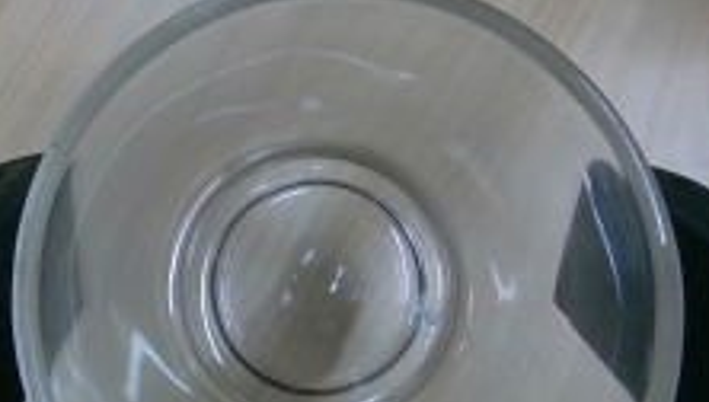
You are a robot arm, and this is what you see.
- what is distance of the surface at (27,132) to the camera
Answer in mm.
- about 193 mm
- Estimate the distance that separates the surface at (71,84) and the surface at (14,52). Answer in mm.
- about 21 mm
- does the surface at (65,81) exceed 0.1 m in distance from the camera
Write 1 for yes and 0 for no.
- 1
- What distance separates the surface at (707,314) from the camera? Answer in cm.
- about 8.4 cm
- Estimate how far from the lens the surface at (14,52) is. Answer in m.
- about 0.196 m
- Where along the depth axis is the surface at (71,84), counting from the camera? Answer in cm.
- about 19.6 cm
